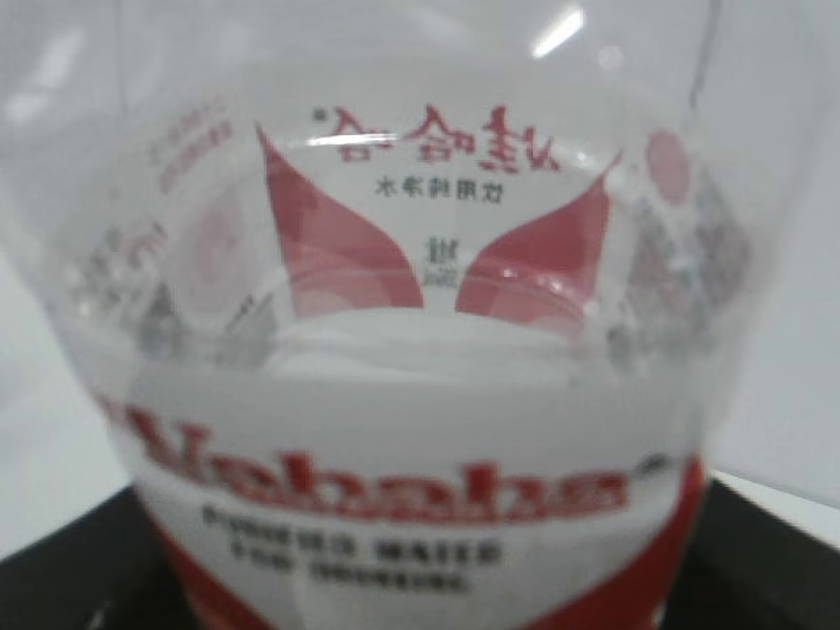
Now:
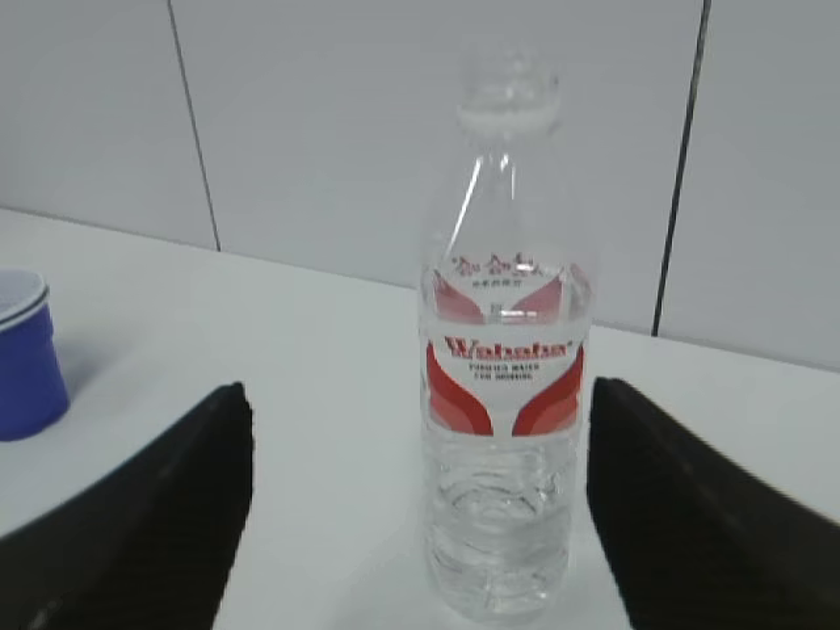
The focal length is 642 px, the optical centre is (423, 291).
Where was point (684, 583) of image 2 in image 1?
on the gripper
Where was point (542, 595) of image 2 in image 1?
out of view
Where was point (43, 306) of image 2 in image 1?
out of view
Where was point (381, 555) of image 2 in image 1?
out of view
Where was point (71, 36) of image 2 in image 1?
out of view
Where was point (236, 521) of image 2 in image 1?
on the gripper
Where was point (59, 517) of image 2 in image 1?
on the gripper
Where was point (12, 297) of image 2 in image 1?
out of view
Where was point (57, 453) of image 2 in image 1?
out of view
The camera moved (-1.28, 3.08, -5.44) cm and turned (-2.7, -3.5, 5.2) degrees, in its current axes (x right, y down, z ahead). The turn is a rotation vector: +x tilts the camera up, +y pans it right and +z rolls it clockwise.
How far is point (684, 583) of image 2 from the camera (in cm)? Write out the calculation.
In image 1: it moves with the camera, so can't triangulate
Depth ≈ 8.3 cm
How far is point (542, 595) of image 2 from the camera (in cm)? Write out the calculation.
In image 1: out of view, so can't triangulate
Depth ≈ 26.6 cm
